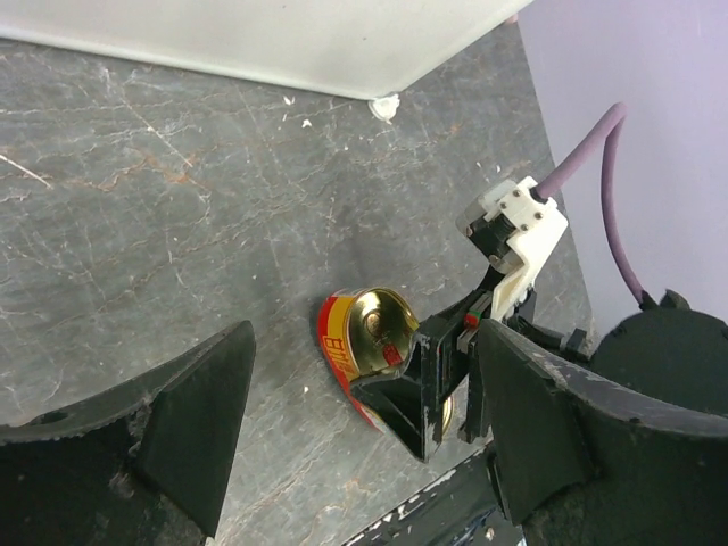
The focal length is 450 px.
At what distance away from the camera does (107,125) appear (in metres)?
0.29

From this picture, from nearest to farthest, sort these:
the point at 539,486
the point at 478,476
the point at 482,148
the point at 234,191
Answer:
the point at 539,486
the point at 234,191
the point at 478,476
the point at 482,148

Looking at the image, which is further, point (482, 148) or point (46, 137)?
point (482, 148)

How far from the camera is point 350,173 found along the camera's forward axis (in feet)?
1.40

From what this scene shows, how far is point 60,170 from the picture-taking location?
26.7 centimetres

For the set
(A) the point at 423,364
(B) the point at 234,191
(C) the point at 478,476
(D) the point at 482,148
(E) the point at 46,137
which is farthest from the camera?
(D) the point at 482,148

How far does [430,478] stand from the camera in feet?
1.37

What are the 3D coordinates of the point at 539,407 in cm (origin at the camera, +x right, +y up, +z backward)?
(3.5, -2.8, -9.2)

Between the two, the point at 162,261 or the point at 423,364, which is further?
the point at 162,261

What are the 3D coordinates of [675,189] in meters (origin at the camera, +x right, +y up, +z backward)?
(0.454, 0.124, -0.656)

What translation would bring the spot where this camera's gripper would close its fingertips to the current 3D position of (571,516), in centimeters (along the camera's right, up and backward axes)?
(3.8, -2.4, 7.1)

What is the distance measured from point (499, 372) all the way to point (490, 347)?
0.01 metres

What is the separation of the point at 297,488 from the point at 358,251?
204 mm

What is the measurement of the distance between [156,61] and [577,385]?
13.42 inches

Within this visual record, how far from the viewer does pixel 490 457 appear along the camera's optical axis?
0.47 metres

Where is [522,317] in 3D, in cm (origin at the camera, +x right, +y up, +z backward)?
(9.0, -2.7, -26.3)

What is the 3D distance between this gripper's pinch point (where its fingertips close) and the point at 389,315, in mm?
193

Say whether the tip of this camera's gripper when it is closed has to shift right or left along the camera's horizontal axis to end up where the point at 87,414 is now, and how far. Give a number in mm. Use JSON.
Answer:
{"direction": "left", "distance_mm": 47}

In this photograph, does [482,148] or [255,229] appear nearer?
[255,229]

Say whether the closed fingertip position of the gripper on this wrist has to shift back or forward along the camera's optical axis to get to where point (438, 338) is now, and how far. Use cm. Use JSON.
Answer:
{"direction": "forward", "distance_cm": 8.0}

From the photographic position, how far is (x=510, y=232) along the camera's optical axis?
0.22 metres

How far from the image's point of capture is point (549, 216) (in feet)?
0.75

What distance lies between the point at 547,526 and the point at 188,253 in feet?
0.92

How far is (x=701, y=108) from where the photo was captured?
24.34 inches

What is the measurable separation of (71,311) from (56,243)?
41 millimetres

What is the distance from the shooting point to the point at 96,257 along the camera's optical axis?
0.888ft

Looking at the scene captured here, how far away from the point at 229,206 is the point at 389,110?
215mm
